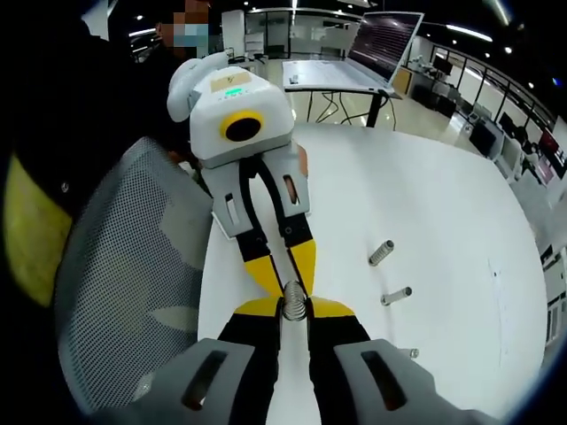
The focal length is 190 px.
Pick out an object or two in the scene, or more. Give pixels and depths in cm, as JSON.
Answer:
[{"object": "sprung pin", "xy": [380, 253], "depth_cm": 22.0}, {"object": "bare pin", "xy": [395, 295], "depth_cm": 18.7}]

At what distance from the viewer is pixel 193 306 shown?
9.32 inches

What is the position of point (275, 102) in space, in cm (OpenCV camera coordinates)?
(-0.9, -6.7, 9.5)

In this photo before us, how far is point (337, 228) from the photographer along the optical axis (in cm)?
28.5

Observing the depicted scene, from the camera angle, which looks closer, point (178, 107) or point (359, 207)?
point (178, 107)

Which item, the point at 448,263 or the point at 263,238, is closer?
the point at 263,238

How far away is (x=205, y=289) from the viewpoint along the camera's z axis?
227 mm

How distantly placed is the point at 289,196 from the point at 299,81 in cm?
34.8

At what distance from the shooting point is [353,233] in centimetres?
28.0

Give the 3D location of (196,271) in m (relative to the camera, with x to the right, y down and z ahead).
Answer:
(-0.149, 0.086, 0.261)

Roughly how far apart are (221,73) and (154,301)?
0.254 m

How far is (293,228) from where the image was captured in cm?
14.6

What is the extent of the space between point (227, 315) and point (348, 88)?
18.86 inches

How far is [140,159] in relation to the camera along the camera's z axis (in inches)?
7.07

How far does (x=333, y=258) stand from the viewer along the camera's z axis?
0.841ft

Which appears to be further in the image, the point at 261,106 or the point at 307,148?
the point at 307,148

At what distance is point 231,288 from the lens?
9.06 inches

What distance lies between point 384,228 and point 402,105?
3857 millimetres
